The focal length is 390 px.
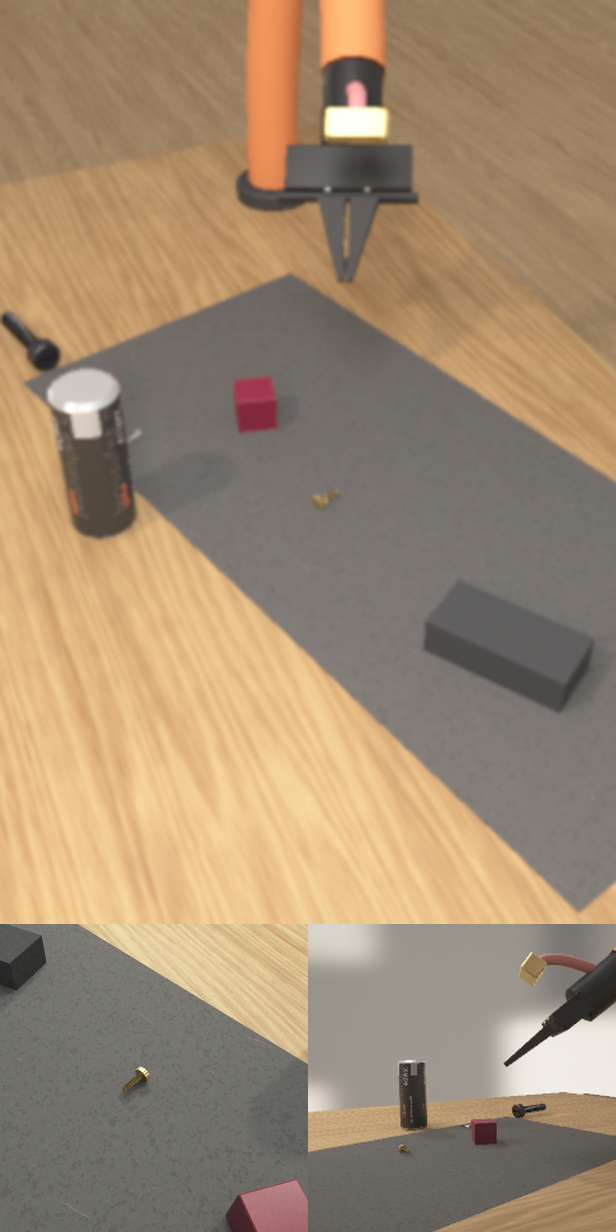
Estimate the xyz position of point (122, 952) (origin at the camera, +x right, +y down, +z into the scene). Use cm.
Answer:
(-3.3, -12.9, 39.4)

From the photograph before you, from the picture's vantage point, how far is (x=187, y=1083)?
29.7cm

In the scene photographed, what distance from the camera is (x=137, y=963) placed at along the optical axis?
0.384 metres

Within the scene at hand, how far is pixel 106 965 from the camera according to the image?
0.379 meters

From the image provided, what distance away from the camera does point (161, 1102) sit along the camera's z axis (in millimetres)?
286

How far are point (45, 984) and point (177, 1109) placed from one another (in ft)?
0.587

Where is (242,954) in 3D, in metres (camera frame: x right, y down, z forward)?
(0.089, -0.126, 0.402)

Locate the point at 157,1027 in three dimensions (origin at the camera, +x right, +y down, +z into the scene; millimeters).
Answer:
(3, -43, 331)

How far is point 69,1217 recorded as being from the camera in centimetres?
23.0

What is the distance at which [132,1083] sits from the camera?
0.285m

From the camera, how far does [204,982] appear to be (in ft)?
1.221

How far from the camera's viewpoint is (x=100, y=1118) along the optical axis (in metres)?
0.273

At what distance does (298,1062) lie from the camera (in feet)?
1.042
